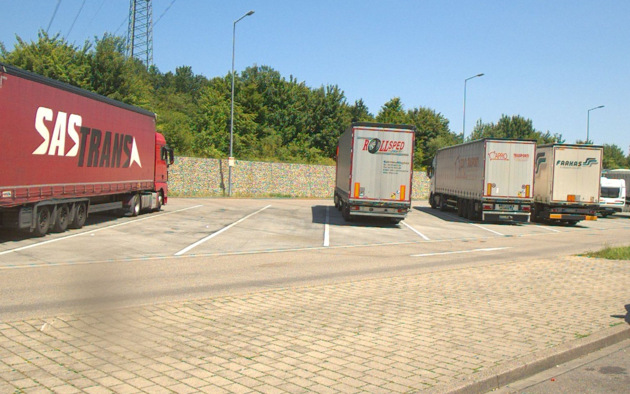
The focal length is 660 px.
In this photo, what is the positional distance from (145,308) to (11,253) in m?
8.68

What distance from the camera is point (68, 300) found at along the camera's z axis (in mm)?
8823

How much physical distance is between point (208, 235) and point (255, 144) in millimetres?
33689

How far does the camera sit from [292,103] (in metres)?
59.2

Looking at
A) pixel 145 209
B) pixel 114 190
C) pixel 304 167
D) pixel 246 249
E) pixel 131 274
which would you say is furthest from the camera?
pixel 304 167

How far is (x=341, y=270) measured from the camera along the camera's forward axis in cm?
1268

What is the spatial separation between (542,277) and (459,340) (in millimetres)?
5374

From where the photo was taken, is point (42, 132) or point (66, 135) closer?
point (42, 132)

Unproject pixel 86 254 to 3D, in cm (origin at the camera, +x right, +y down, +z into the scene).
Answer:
(-512, 123, 1507)

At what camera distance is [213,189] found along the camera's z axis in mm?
47793

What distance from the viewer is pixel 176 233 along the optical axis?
20519 mm

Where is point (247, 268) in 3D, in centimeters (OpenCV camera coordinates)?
(-131, 132, 1282)

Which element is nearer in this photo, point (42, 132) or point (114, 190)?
point (42, 132)

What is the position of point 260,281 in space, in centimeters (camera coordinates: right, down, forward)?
(-88, 131, 1084)

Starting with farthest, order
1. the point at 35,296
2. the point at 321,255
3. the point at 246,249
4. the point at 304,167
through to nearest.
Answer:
the point at 304,167, the point at 246,249, the point at 321,255, the point at 35,296

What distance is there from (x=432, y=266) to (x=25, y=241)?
1032cm

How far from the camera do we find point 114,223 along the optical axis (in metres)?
23.0

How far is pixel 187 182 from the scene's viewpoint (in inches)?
1829

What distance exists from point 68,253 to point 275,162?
38.9 metres

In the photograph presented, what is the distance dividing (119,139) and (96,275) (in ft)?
41.2

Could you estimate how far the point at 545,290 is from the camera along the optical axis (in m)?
9.78

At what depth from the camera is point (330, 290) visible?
925 cm

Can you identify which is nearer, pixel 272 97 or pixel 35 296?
pixel 35 296
